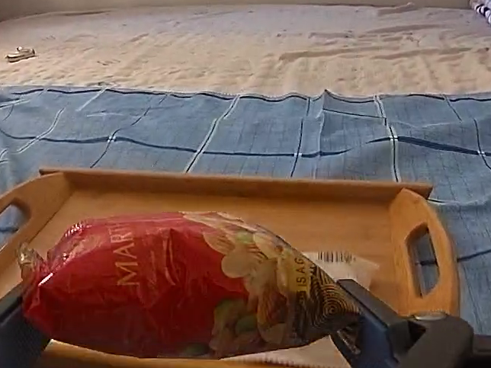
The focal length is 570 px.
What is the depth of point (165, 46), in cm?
122.2
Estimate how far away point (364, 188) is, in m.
0.494
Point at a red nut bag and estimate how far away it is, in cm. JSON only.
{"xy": [163, 283], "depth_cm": 10.7}
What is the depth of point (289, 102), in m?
0.784
